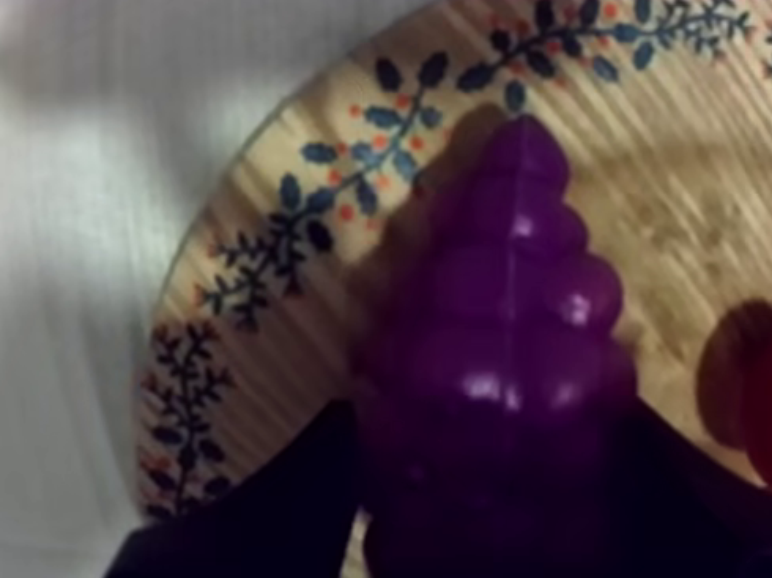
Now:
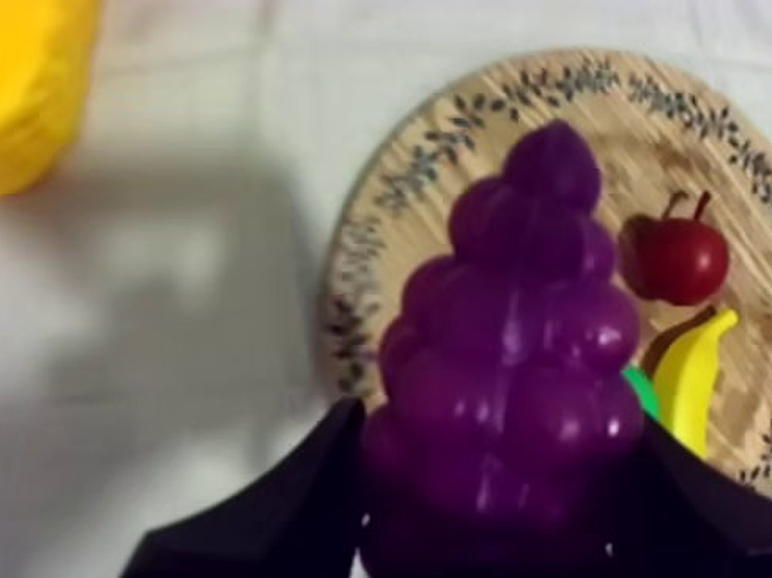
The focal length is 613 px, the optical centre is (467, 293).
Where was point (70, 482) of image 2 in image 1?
out of view
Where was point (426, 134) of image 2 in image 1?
[306, 149]
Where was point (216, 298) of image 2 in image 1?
out of view
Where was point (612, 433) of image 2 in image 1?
on the gripper
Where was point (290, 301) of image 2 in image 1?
[97, 449]
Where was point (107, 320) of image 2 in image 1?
out of view
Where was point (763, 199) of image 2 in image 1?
out of view
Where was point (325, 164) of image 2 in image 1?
[124, 209]
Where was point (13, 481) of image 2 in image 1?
out of view
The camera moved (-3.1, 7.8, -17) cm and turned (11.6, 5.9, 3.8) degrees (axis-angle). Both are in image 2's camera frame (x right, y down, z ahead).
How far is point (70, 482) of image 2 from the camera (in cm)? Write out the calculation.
Same point in image 1: out of view, so can't triangulate
Depth by eye: about 26.4 cm
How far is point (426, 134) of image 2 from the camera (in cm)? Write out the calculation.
Same point in image 1: (306, 149)
Lens distortion: too large to triangulate
Depth by eye: about 30.3 cm
